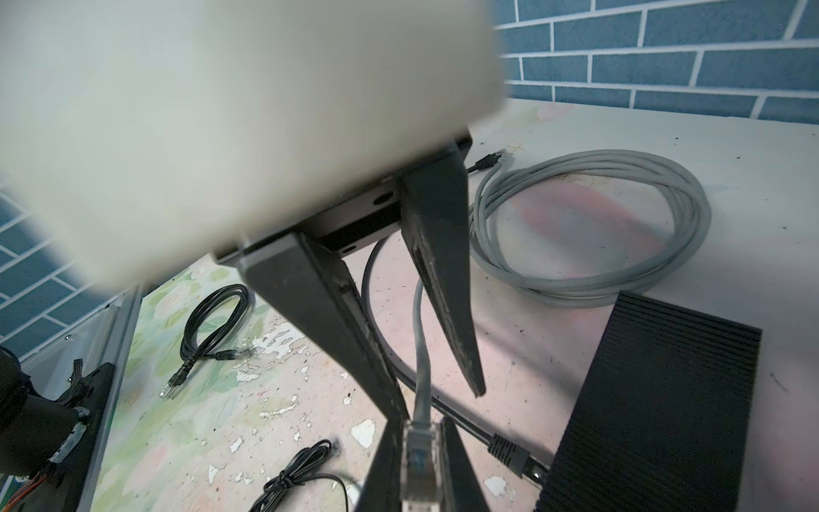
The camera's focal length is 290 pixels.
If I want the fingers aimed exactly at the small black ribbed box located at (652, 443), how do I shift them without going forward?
4.6 in to the right and 1.9 in down.

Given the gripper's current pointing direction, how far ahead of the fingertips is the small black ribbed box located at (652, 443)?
1.1 in.

